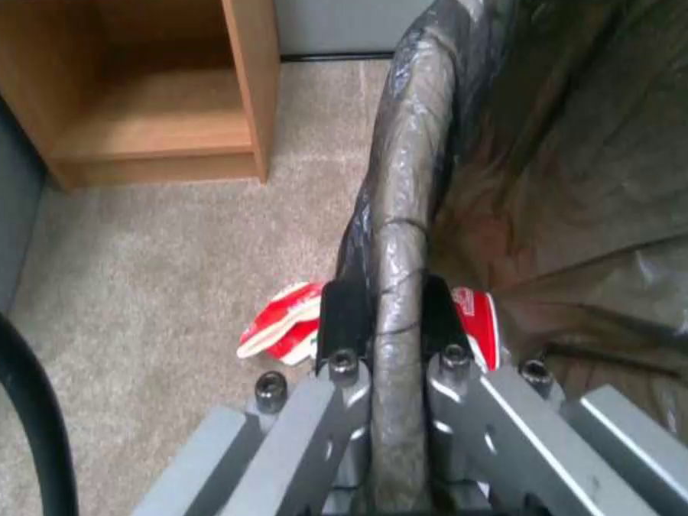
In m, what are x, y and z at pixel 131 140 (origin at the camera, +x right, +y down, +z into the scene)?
(-0.396, -0.164, 0.694)

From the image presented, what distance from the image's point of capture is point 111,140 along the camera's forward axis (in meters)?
0.696

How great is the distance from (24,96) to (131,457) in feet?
1.646

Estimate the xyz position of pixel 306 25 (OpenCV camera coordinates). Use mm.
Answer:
(-88, -403, 865)

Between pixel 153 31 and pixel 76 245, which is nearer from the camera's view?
pixel 76 245

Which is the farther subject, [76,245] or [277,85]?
[277,85]

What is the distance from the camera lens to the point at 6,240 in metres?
0.618

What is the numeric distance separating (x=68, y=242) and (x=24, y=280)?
7.9 cm

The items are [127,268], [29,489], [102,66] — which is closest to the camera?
[29,489]

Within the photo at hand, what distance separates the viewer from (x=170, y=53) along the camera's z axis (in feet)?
2.728

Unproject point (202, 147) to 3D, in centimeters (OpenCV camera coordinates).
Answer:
(-25.7, -15.1, 68.1)

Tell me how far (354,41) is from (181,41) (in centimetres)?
40.0

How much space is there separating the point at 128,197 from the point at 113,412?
0.326 m

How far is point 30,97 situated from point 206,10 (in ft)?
1.208

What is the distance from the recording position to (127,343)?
57.9 cm

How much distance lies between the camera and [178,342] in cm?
57.8

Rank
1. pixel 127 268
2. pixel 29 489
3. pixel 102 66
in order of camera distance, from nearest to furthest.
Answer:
pixel 29 489 → pixel 127 268 → pixel 102 66

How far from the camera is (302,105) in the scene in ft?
2.717

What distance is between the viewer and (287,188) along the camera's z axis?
0.712 metres

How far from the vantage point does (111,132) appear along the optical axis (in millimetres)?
708

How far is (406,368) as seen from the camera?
4.00 inches

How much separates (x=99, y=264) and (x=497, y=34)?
70.5 cm
